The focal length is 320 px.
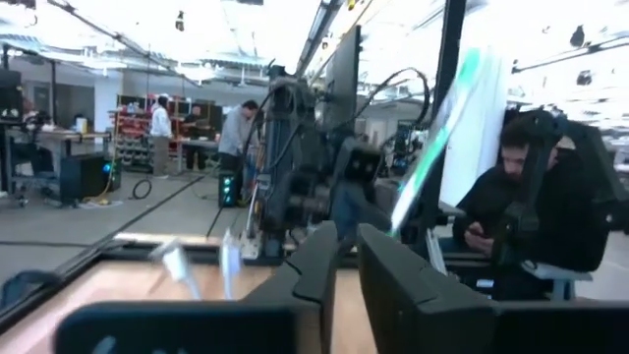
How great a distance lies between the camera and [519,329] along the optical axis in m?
0.036

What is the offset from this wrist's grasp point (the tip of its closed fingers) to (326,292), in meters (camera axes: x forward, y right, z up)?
(-0.042, -0.008, -0.005)

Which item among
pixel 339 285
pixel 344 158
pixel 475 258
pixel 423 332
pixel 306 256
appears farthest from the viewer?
pixel 475 258

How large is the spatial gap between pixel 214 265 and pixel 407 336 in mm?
705

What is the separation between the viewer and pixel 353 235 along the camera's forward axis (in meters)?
0.355

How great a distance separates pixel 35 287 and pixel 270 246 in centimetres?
42.8

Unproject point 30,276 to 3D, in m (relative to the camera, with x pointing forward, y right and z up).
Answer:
(0.534, -0.485, -0.163)

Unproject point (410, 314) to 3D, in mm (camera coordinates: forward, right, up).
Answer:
(62, 18, -26)

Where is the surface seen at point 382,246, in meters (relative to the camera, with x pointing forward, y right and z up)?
(0.086, 0.018, -0.018)

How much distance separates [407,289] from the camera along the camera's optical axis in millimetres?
64

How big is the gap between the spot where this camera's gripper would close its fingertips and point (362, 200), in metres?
0.248

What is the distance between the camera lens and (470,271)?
848 mm

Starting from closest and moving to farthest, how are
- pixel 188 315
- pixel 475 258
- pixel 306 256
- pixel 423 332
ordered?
pixel 188 315 < pixel 423 332 < pixel 306 256 < pixel 475 258

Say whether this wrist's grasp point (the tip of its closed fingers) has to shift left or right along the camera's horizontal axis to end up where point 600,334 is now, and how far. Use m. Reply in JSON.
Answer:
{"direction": "right", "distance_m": 0.022}

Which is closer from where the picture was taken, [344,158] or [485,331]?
[485,331]

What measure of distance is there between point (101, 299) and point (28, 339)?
0.115 meters

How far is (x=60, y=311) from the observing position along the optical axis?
49.0 centimetres

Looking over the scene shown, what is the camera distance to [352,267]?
78.1 cm

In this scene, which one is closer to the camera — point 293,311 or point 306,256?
point 293,311

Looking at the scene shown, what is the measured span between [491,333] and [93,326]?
0.046 m

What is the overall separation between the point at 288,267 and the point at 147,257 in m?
0.753

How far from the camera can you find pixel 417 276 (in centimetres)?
6.8

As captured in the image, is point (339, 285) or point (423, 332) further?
point (339, 285)

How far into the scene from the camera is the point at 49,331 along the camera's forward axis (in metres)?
0.445

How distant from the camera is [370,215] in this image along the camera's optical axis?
334 millimetres

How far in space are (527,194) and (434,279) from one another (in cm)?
89.1

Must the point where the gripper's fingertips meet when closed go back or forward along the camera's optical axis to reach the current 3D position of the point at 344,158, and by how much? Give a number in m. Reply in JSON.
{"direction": "forward", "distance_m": 0.289}
